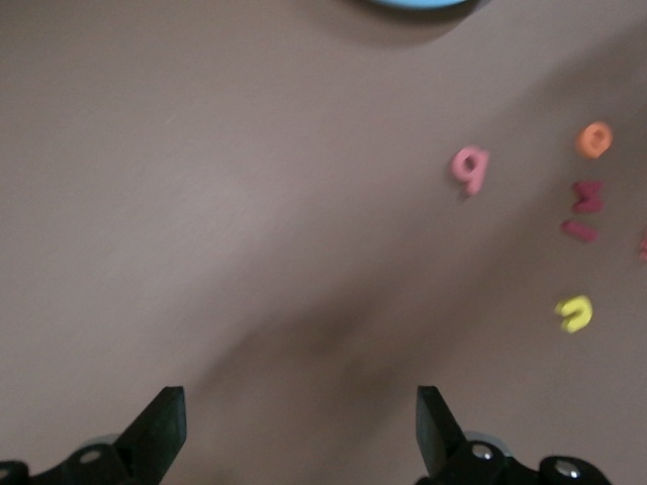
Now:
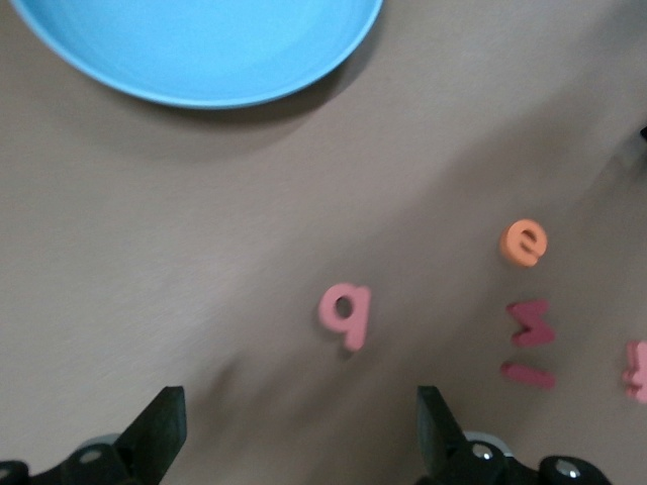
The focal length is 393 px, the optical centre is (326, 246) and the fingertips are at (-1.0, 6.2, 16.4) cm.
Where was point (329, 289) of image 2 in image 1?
[462, 148]
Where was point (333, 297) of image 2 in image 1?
[464, 154]
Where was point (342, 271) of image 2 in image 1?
[472, 137]
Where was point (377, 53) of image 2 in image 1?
out of view
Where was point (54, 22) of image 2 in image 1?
out of view
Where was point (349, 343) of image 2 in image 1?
[468, 189]
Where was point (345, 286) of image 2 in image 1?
[473, 148]
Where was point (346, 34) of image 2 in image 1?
out of view
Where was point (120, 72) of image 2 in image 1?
out of view
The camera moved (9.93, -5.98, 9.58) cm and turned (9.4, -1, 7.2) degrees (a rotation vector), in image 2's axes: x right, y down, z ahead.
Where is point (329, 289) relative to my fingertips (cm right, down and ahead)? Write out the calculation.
Same point in image 1: (462, 148)
Lens distortion: small
Without the rotation = (462, 148) rotated by (-9.4, 1, -7.2) degrees = (456, 198)
Parallax in x = 456 - 329 = 127 px
Pixels from centre = 456 - 326 = 130 px
Depth = (focal length * move right - pixels from centre * move ahead) / parallax = (393 * 9.93 - 130 * 9.58) / 127 = (3902.49 - 1245.4) / 127 = 2657.09 / 127 = 20.9 cm
Right of the camera = (x - centre x) * depth / focal length = (329 - 326) * 20.9 / 393 = 0.2 cm
Down from the camera = (y - centre y) * depth / focal length = (289 - 246) * 20.9 / 393 = 2.3 cm
Offset = (right, down, depth) - fingertips = (0.2, 2.3, 20.9) - (-1.0, 6.2, 16.4) = (1.2, -3.9, 4.5) cm
Would the fingertips close on that exact spot? no
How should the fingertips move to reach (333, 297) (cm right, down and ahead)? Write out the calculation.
Same point in image 1: (464, 154)
Lens distortion: small
Without the rotation = (464, 154) rotated by (-9.4, 1, -7.2) degrees = (459, 203)
Parallax in x = 459 - 333 = 126 px
Pixels from centre = 459 - 326 = 133 px
Depth = (focal length * move right - pixels from centre * move ahead) / parallax = (393 * 9.93 - 133 * 9.58) / 126 = (3902.49 - 1274.14) / 126 = 2628.35 / 126 = 20.9 cm
Right of the camera = (x - centre x) * depth / focal length = (333 - 326) * 20.9 / 393 = 0.4 cm
Down from the camera = (y - centre y) * depth / focal length = (297 - 246) * 20.9 / 393 = 2.7 cm
Offset = (right, down, depth) - fingertips = (0.4, 2.7, 20.9) - (-1.0, 6.2, 16.4) = (1.4, -3.5, 4.5) cm
Would the fingertips close on that exact spot? no
